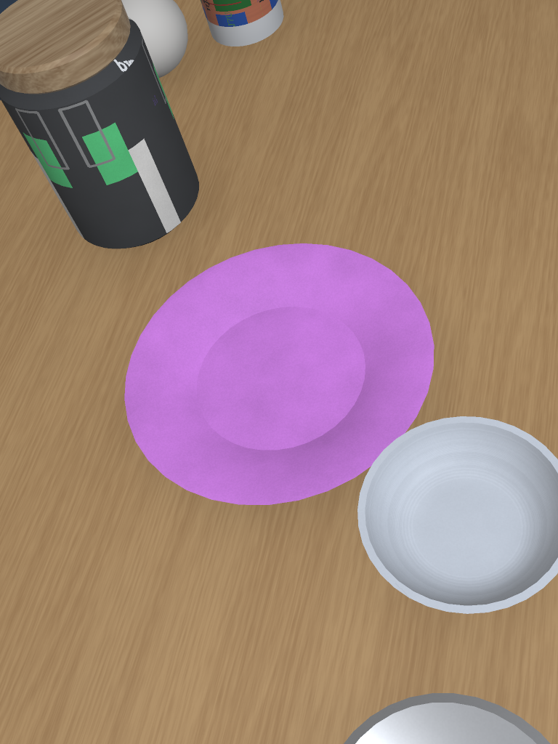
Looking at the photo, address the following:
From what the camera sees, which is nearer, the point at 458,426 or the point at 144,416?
the point at 458,426

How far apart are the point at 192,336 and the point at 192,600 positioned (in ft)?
0.437

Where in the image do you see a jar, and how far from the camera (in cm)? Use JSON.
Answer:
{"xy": [96, 118], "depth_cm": 41.5}

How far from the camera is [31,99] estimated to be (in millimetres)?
408

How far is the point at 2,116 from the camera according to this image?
593mm

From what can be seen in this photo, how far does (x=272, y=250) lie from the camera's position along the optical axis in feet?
1.461

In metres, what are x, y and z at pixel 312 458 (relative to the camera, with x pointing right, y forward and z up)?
(0.014, 0.376, -0.037)

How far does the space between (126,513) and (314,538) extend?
8.9 centimetres

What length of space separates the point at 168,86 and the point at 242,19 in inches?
2.54

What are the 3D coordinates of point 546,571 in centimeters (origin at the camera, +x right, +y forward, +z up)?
(9.8, 31.7, -7.3)

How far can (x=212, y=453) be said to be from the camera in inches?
15.34

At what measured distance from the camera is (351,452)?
0.371 m

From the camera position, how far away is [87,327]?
0.464 metres

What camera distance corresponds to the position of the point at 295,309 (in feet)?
1.423

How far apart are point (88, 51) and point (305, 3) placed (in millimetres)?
246

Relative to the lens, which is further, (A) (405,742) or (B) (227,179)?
(B) (227,179)

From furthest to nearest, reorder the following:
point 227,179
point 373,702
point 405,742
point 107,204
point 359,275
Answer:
point 227,179 > point 107,204 > point 359,275 > point 373,702 > point 405,742

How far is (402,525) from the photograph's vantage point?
0.355m
